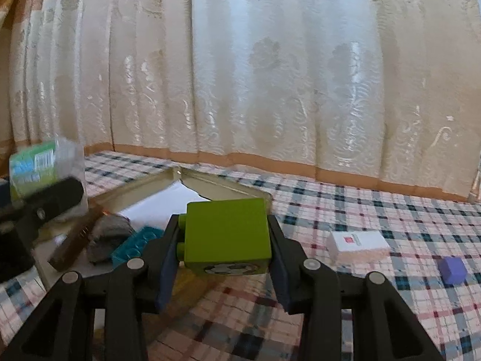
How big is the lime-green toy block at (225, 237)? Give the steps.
Real size ≈ 3.7 cm
Edge pixels: (184, 240), (269, 235)
Size in the image = √((269 - 184)² + (240 - 235)²) = 85 px
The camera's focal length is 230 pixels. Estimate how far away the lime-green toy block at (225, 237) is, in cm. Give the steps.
Distance from the camera = focal length × real size / size in the image = 230 × 3.7 / 85 = 10.0 cm
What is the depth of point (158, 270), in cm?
7.2
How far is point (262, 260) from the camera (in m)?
0.090
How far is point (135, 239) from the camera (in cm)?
21.2
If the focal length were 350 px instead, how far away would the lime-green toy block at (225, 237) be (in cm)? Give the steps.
Distance from the camera = focal length × real size / size in the image = 350 × 3.7 / 85 = 15.2 cm
